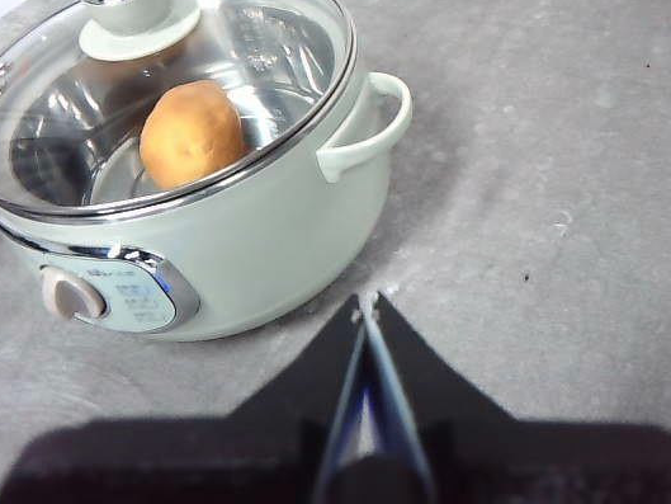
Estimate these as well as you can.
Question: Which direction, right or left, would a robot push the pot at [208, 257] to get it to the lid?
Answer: left

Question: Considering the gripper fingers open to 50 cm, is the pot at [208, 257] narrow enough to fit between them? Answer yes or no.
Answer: yes

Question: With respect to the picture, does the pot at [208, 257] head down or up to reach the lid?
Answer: up

